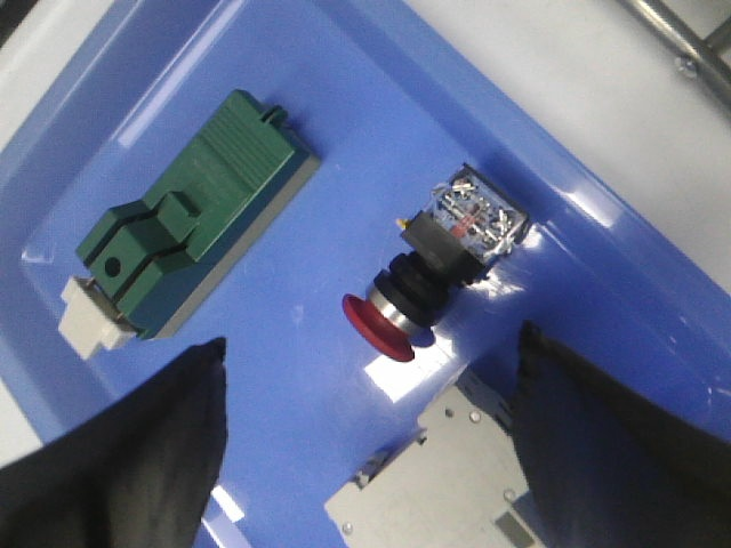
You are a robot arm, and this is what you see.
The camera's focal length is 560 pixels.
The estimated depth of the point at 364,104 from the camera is 26cm.
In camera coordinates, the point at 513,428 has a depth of 12cm.
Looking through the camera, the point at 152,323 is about 26cm away.
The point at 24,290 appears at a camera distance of 31cm.
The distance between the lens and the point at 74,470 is 7cm.
